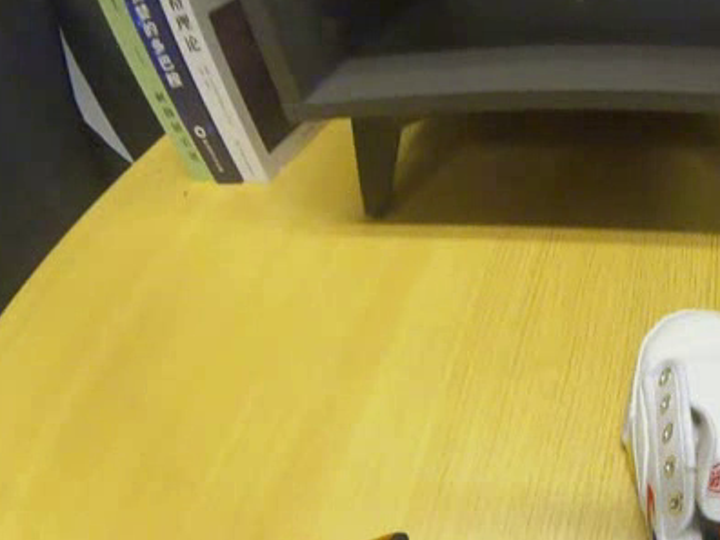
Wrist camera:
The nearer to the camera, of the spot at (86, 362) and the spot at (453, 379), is the spot at (453, 379).
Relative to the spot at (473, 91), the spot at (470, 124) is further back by 0.228 m.
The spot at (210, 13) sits 0.448 m from the camera.
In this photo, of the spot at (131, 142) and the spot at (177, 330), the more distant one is the spot at (131, 142).
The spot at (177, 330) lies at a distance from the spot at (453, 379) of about 0.239 m.
